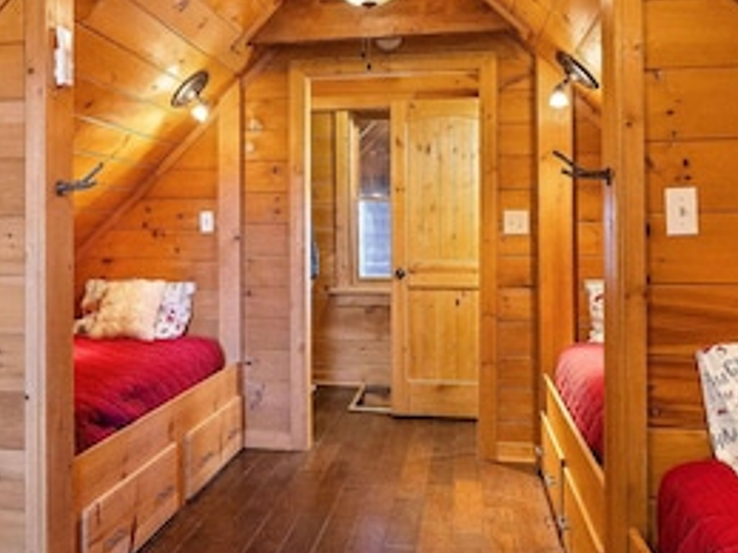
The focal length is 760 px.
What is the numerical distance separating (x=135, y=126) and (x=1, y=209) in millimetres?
1372

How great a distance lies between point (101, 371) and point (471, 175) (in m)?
2.86

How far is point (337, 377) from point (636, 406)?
13.7 feet

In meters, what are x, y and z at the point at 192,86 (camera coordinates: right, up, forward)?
(-0.83, 0.87, 3.35)

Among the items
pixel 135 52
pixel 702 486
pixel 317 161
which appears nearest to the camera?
pixel 702 486

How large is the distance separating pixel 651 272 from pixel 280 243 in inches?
94.8

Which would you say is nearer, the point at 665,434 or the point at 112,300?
the point at 665,434

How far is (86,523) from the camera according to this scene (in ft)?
7.67

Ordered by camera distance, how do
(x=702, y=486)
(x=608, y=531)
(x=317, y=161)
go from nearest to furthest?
(x=702, y=486)
(x=608, y=531)
(x=317, y=161)

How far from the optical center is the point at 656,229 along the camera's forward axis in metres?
1.85

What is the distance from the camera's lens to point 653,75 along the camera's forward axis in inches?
71.9

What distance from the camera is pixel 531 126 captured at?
3975 millimetres

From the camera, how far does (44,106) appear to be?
2006 mm

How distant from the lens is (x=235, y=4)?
10.7ft

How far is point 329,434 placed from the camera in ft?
14.8

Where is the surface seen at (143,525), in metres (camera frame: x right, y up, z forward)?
(-0.87, -0.94, 2.82)

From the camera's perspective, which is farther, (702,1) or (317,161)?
(317,161)

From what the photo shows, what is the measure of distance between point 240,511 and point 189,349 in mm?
806

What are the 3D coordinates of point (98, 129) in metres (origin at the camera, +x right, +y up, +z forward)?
(-1.17, 0.63, 3.08)

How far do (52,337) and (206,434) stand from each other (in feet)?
5.23

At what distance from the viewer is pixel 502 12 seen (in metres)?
3.63

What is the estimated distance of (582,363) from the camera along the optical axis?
3090mm

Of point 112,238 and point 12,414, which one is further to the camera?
point 112,238
